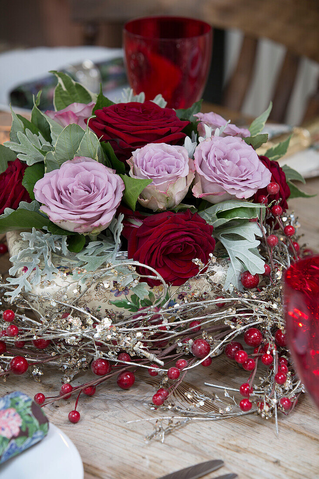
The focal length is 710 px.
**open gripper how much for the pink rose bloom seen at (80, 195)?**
roughly 0.063 metres

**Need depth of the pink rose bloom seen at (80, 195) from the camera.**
0.506 metres from the camera.

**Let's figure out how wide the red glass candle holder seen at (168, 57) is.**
Roughly 0.101 metres.

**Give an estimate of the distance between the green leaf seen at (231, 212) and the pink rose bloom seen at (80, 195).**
About 0.120 metres apart.

